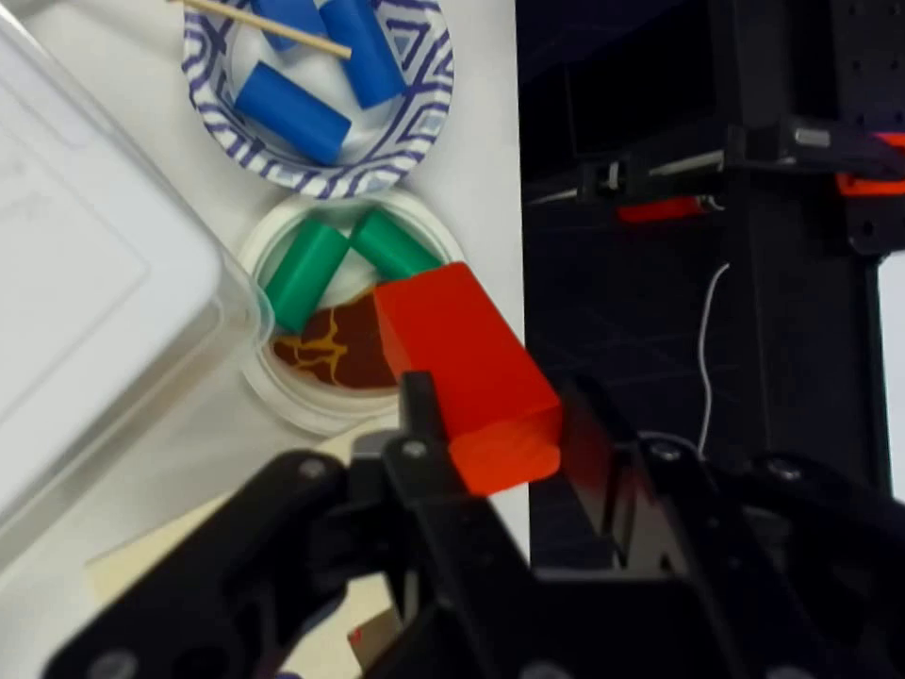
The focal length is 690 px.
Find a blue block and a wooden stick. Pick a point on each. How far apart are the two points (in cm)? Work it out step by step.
Blue block: pixel (275, 102), depth ~ 36.9 cm
Wooden stick: pixel (271, 29), depth ~ 35.1 cm
Gap across the image ~ 3.1 cm
Depth gap = 36.9 - 35.1 = 1.8 cm
Total distance = sqrt(gap across the image**2 + depth gap**2) = sqrt(3.1**2 + 1.8**2) = 3.6 cm
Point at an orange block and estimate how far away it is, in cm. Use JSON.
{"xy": [447, 333], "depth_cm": 17.9}
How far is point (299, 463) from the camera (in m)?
0.12
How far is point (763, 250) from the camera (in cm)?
32.4
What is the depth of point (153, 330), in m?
0.25
